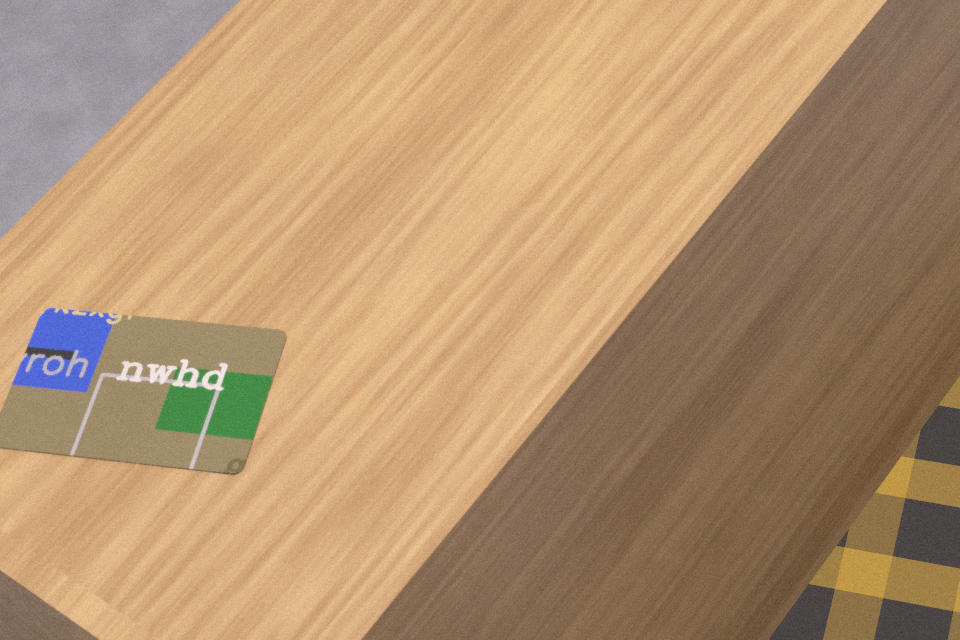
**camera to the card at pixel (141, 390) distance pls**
Its depth is about 67.1 cm.

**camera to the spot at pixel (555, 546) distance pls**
Its depth is about 69.1 cm.

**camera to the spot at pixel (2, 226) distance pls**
Its depth is about 209.1 cm.

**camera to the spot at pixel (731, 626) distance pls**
Its depth is about 87.2 cm.

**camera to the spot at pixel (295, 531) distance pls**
Its depth is about 63.2 cm.

